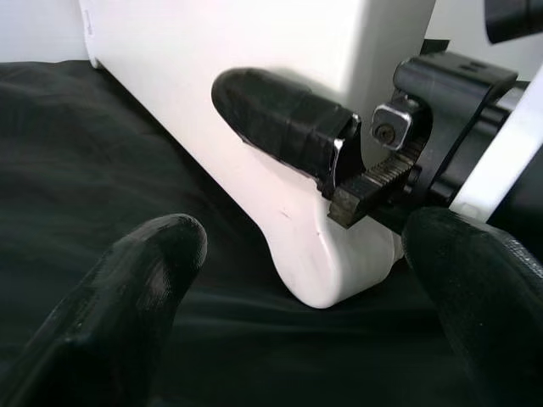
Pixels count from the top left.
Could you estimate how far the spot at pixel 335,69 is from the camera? About 4.6 in from the camera.
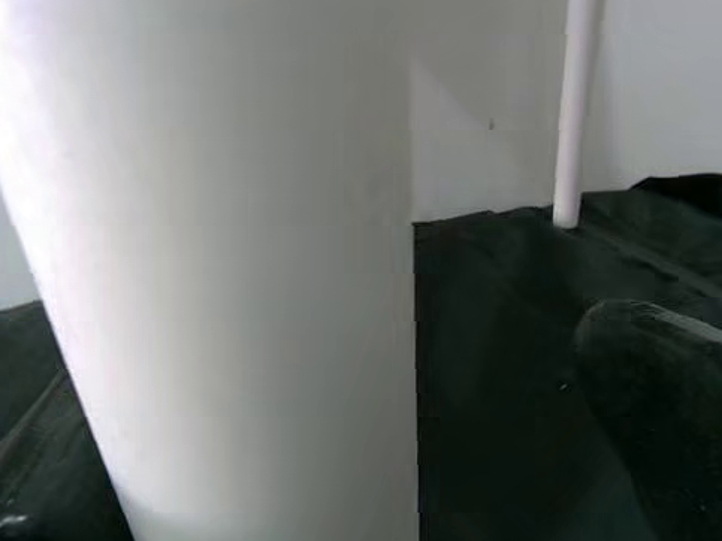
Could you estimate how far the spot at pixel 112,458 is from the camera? About 2.3 in from the camera.
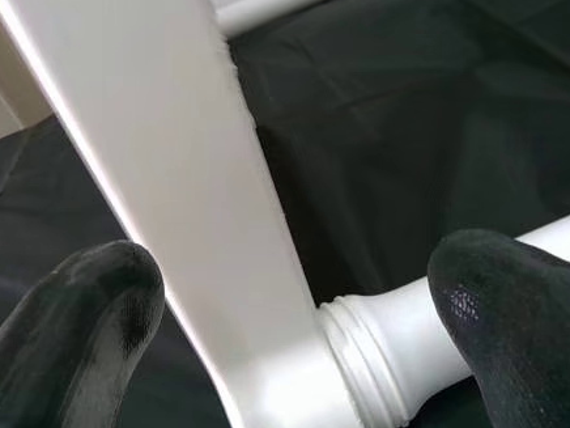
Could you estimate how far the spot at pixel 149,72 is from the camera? About 4.2 in from the camera.
